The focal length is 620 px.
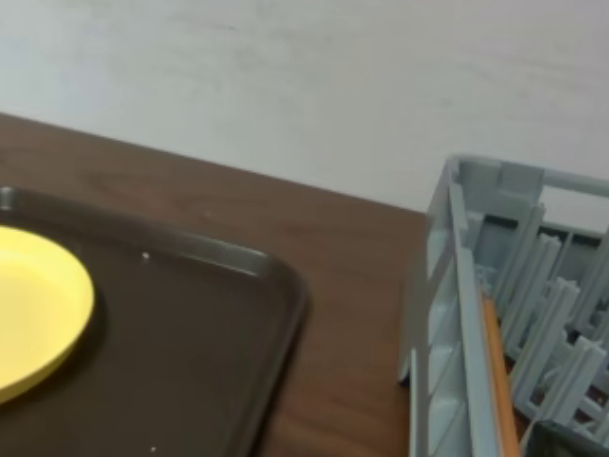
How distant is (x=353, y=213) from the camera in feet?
1.96

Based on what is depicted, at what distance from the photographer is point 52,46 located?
635 millimetres

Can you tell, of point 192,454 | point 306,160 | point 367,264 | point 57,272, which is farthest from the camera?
point 306,160

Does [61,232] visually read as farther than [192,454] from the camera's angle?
Yes

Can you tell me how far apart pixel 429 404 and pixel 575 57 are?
37.9 centimetres

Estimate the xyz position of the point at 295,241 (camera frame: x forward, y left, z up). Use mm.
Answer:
(531, 10, -12)

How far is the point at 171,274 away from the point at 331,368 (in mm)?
137

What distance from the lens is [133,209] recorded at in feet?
1.73

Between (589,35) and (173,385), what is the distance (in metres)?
0.44

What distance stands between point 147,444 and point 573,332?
12.29 inches

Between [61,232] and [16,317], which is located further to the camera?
[61,232]

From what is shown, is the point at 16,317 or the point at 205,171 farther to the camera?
the point at 205,171

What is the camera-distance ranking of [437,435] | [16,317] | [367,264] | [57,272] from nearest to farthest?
1. [437,435]
2. [16,317]
3. [57,272]
4. [367,264]

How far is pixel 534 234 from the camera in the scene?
0.47 metres

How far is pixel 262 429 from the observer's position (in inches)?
13.02

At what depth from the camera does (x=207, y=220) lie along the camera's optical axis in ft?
1.75

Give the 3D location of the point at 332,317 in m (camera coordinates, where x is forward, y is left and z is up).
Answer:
(0.440, -0.019, -0.063)

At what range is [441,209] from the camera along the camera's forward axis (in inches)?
17.35

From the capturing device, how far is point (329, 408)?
14.06 inches

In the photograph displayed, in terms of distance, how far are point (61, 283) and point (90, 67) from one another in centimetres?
32.3

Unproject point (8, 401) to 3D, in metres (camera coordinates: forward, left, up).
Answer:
(0.305, 0.157, -0.092)

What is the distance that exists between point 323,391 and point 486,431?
0.16m

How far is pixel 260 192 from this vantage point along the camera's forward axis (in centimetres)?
60.6
